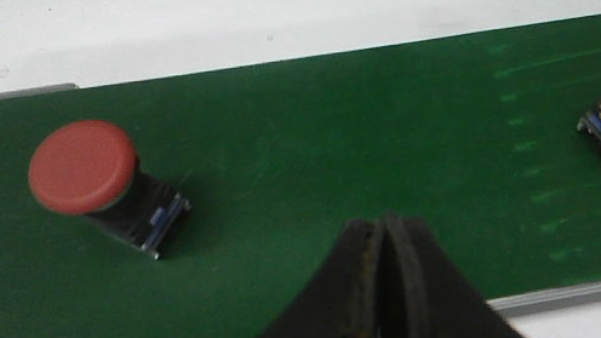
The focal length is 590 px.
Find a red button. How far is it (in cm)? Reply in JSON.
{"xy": [81, 167], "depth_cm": 22.7}
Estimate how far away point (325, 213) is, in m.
0.291
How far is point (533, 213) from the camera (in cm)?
29.0
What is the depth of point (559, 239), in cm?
28.5
